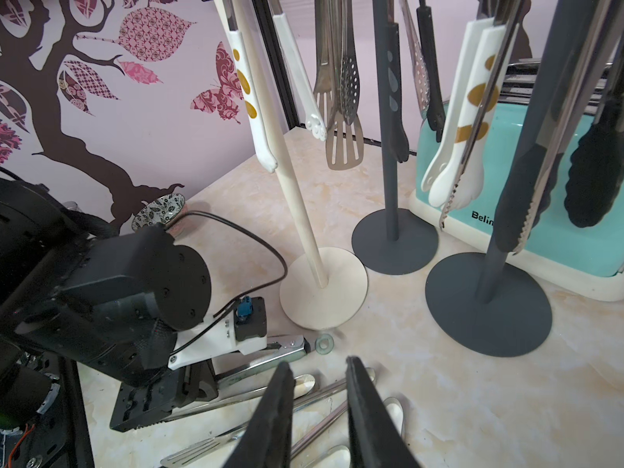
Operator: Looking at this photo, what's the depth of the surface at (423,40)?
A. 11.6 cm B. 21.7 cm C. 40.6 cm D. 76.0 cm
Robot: B. 21.7 cm
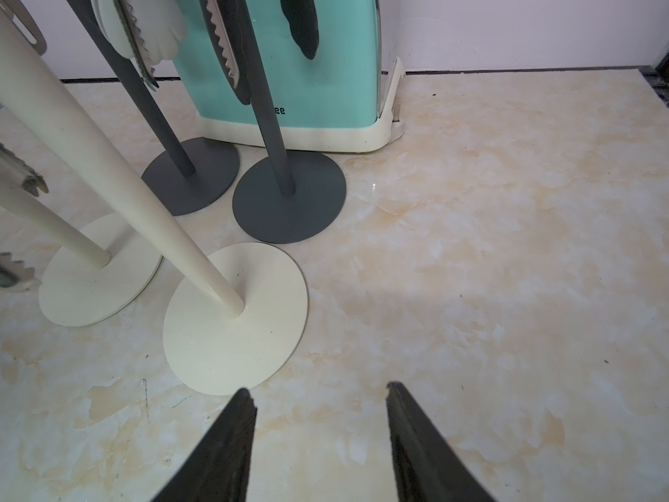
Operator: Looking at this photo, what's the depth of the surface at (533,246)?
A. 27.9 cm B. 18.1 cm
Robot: A. 27.9 cm
